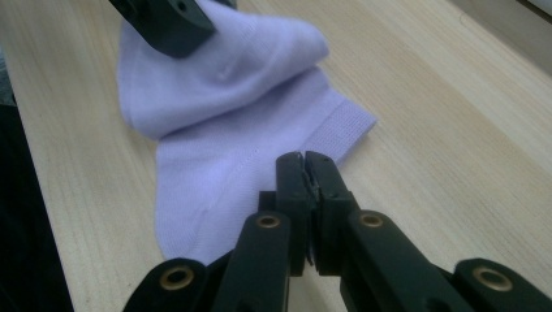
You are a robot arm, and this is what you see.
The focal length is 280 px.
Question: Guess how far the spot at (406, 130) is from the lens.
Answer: 0.132m.

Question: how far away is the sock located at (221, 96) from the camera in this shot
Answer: 0.100m.

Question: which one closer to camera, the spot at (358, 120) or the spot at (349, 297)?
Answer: The spot at (349, 297).

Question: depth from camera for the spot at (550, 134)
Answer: 0.129m.

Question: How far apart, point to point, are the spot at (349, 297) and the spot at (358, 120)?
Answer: 0.067m.

